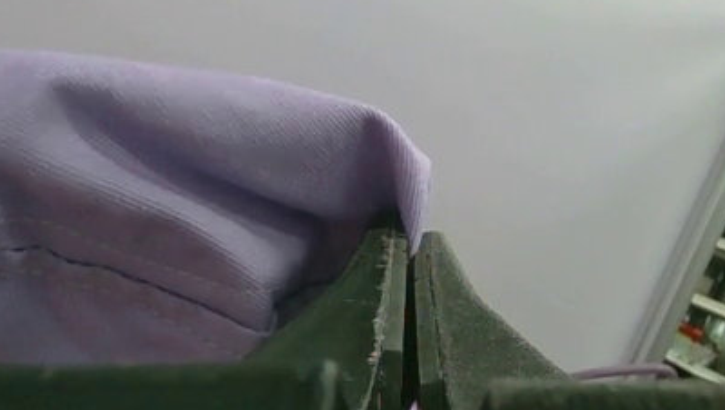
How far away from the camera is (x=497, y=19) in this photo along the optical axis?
801 mm

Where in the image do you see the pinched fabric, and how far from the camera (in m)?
[49,189], 0.141 m

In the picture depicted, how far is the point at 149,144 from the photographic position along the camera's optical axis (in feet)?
0.462

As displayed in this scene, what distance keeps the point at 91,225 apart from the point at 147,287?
16 mm

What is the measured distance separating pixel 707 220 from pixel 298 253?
0.881 m

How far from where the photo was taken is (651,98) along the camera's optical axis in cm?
87.9

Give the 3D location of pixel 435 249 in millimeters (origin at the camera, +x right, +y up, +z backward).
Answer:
(12, -7, -125)

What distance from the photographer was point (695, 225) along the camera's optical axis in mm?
923

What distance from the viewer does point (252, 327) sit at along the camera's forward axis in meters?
0.148

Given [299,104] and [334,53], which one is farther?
[334,53]

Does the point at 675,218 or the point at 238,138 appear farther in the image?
the point at 675,218

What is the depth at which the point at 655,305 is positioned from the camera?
0.934m

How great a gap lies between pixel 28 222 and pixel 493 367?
99 mm

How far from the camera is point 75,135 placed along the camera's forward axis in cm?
14.1

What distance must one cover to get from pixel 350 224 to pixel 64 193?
0.051m

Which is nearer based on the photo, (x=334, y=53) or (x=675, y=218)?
(x=334, y=53)

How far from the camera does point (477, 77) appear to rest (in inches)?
31.76

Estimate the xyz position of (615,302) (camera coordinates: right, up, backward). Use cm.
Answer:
(30.0, -11.4, -91.8)
